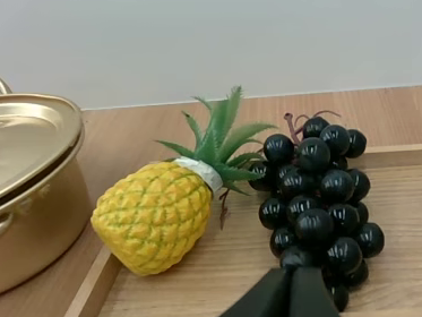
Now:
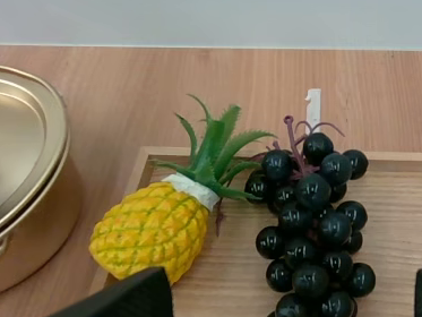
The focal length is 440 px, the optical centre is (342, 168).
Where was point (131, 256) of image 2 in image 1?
[132, 216]
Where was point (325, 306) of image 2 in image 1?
[331, 252]
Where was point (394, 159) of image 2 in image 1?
[393, 150]
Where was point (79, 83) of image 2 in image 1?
[96, 133]
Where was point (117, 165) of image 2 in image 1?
hidden
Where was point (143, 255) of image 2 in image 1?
[143, 215]
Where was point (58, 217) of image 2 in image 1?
[63, 216]
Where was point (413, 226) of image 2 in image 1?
[420, 206]
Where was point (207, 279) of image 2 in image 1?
[210, 264]
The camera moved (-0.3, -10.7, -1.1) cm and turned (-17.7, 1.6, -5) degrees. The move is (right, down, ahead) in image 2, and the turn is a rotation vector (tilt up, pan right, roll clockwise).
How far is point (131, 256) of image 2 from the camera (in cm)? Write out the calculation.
Same point in image 1: (132, 216)
Lens distortion: small
Without the rotation = (132, 216) rotated by (17.7, -1.6, 5) degrees = (115, 59)
Disparity in y = 59 − 256 = -197 px
Pixels from centre = 59 − 168 = -109 px
Depth = (focal length × move down − pixels from centre × move ahead) ÷ disparity = (440 × (-10.7) − (-109) × (-1.1)) ÷ (-197) = (-4708 − 119.9) ÷ (-197) = -4827.9 ÷ (-197) = 24.5 cm
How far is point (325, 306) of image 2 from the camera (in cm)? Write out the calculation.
Same point in image 1: (331, 252)
Lens distortion: small
Without the rotation = (331, 252) rotated by (17.7, -1.6, 5) degrees = (318, 113)
Disparity in y = 113 − 306 = -193 px
Pixels from centre = 113 − 168 = -55 px
Depth = (focal length × move down − pixels from centre × move ahead) ÷ disparity = (440 × (-10.7) − (-55) × (-1.1)) ÷ (-193) = (-4708 − 60.5) ÷ (-193) = -4768.5 ÷ (-193) = 24.7 cm
